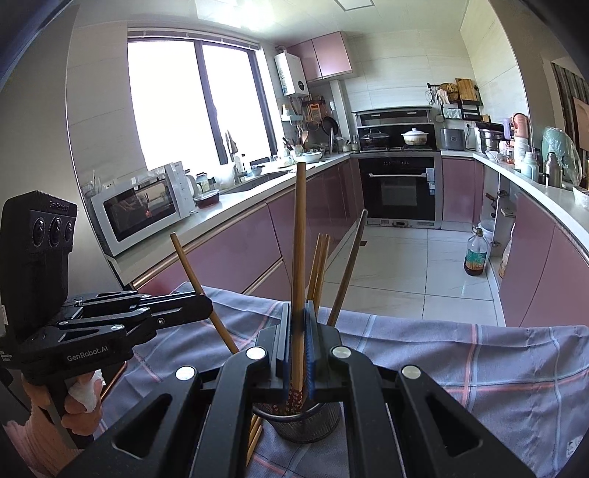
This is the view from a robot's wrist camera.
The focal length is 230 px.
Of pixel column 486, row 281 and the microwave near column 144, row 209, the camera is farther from pixel column 486, row 281.
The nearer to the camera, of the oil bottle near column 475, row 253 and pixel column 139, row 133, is pixel column 139, row 133.
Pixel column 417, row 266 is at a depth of 1533 mm.
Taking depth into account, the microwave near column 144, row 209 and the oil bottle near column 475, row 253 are 1867 mm apart.
